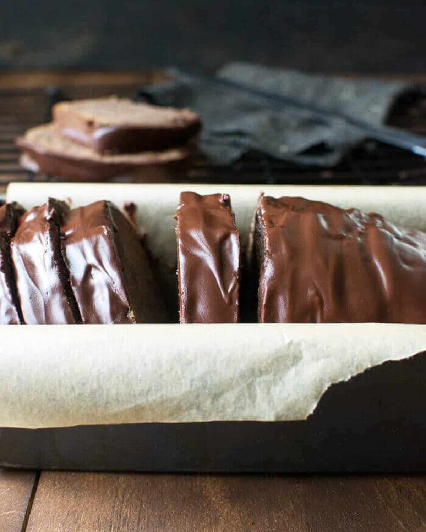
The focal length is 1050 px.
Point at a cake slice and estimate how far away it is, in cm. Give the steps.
Location: (88, 159)
Edge pixels: (22, 151), (180, 164)
Apparent size = sqrt((180 - 22)^2 + (164 - 151)^2) = 159 px
True size ≈ 10.9 cm
Depth = focal length * true size / apparent size = 1050 * 10.9 / 159 = 72.0 cm
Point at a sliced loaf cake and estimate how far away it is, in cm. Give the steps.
Location: (207, 259)
Edge pixels: (204, 196), (211, 322)
Apparent size = sqrt((211 - 204)^2 + (322 - 196)^2) = 126 px
True size ≈ 5.9 cm
Depth = focal length * true size / apparent size = 1050 * 5.9 / 126 = 49.2 cm
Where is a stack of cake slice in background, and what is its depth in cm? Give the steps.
Location: (110, 141)
Edge pixels: (18, 145), (197, 133)
Apparent size = sqrt((197 - 18)^2 + (145 - 133)^2) = 179 px
True size ≈ 12.3 cm
Depth = focal length * true size / apparent size = 1050 * 12.3 / 179 = 72.2 cm
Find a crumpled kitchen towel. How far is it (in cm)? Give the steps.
Location: (270, 124)
Edge pixels: (138, 96), (415, 90)
Apparent size = sqrt((415 - 138)^2 + (96 - 90)^2) = 277 px
True size ≈ 21.5 cm
Depth = focal length * true size / apparent size = 1050 * 21.5 / 277 = 81.5 cm
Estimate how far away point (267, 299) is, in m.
0.491
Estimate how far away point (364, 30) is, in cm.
103.4
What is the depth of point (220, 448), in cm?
47.9
